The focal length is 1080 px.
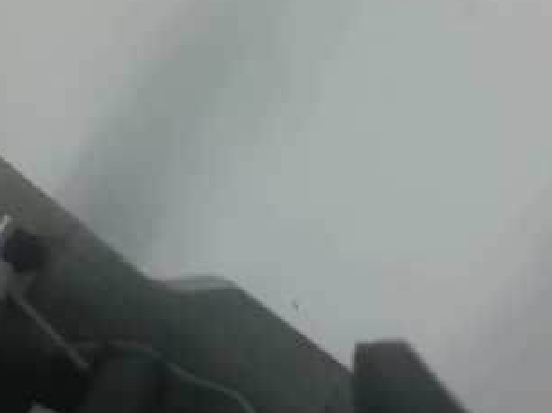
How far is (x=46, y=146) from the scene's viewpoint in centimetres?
71.1

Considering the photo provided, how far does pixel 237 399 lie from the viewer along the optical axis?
144.8 cm

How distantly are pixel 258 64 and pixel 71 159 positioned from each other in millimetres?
149

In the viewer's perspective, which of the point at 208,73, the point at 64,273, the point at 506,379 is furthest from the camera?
the point at 64,273

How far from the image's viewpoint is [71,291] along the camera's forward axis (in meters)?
1.759

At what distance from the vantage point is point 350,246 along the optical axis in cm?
51.1

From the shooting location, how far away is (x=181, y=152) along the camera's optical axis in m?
0.621

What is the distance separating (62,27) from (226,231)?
279mm

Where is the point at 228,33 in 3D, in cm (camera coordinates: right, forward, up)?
(-2.8, 64.5, 10.4)

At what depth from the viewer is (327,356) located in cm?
49.5

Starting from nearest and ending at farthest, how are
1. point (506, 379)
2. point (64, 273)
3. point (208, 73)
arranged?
point (506, 379), point (208, 73), point (64, 273)

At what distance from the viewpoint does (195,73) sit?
25.49 inches

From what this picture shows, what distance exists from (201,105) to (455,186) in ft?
0.631

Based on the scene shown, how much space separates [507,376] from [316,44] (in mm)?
229

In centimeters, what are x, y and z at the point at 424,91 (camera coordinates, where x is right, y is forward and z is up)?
(7.2, 52.7, 5.6)

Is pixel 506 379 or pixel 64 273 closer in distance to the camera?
pixel 506 379

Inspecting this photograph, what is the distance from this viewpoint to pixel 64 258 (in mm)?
1808

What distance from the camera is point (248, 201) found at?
56.8cm

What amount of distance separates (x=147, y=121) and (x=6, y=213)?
1367 millimetres

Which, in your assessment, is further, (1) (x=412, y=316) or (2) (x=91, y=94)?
(2) (x=91, y=94)

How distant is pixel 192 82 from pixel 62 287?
1.193 metres

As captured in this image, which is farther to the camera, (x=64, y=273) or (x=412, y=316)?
(x=64, y=273)

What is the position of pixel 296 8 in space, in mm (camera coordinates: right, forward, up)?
(12, 615, 113)
